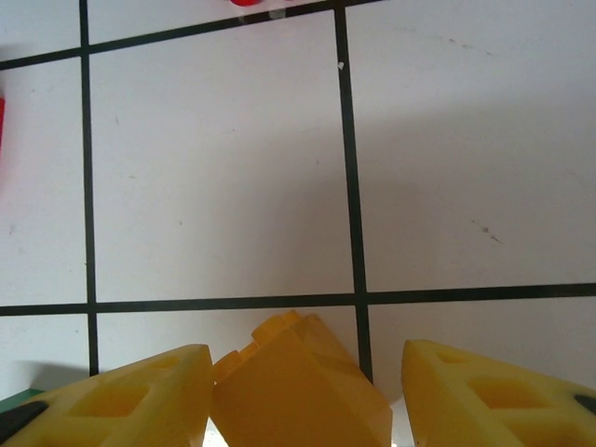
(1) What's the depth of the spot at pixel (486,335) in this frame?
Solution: 4.4 inches
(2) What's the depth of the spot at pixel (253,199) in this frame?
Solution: 5.0 inches
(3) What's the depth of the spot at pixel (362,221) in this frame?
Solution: 4.7 inches
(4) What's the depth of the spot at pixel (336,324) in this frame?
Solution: 4.7 inches
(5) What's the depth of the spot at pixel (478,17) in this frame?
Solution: 4.6 inches
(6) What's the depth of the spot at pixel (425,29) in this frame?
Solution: 4.7 inches
